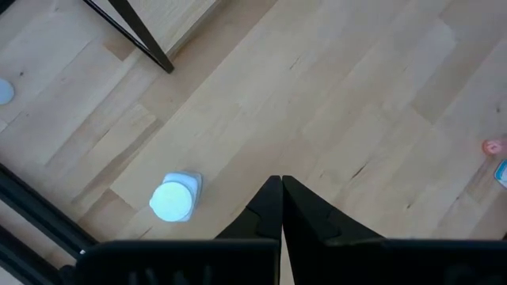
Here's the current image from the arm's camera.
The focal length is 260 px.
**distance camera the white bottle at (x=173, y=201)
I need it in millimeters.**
251 millimeters.

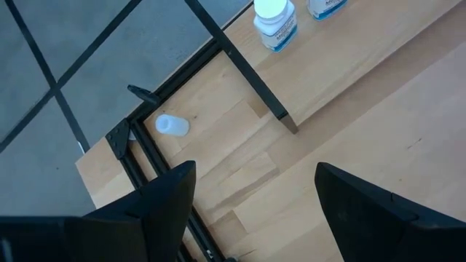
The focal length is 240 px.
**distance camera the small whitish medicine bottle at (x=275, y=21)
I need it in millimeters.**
285 millimeters.

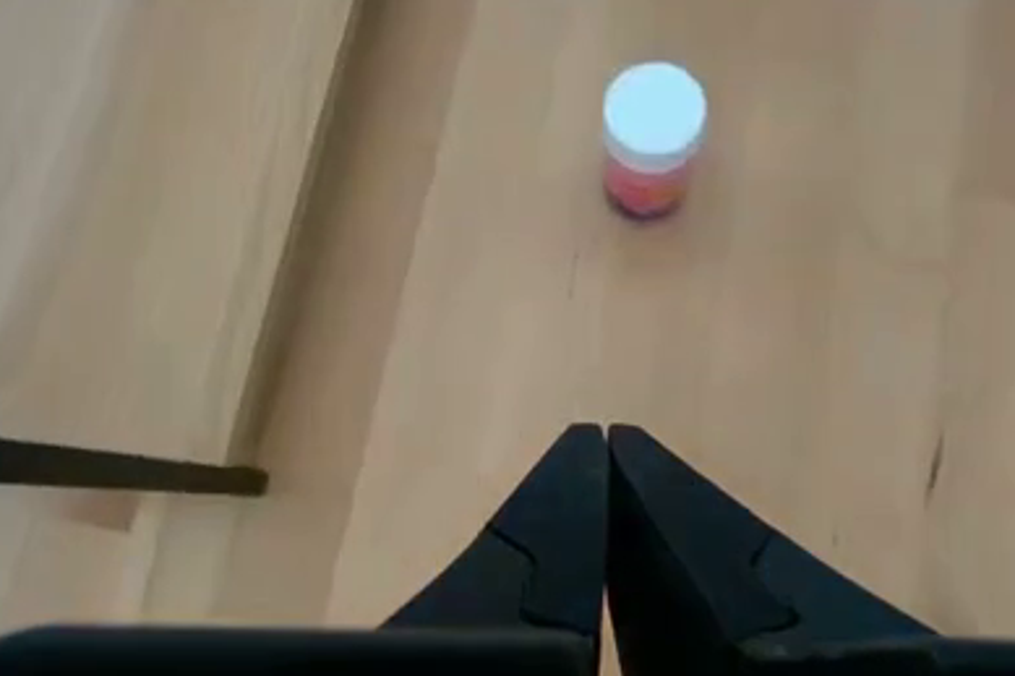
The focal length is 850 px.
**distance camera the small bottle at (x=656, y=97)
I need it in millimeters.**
323 millimeters.

